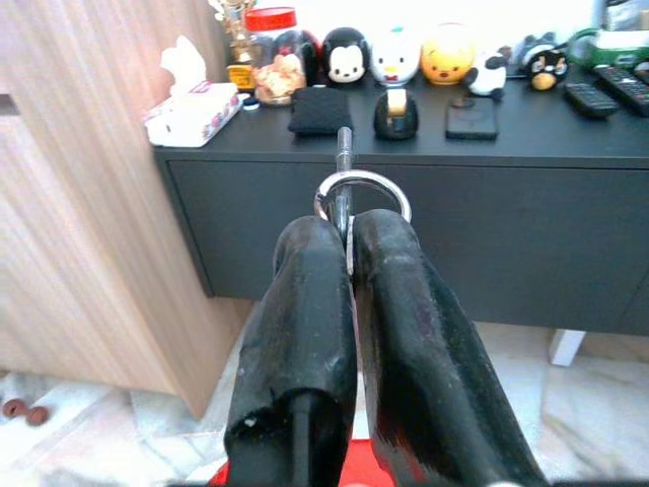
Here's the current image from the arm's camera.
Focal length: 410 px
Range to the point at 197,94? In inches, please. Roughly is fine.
27 in
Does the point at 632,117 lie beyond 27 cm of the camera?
yes
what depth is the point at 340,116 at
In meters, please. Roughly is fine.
0.68 m
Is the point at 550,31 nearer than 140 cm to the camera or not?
yes
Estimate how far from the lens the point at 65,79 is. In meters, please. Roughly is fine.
0.52 m
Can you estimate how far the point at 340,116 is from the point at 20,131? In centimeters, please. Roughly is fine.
44 cm
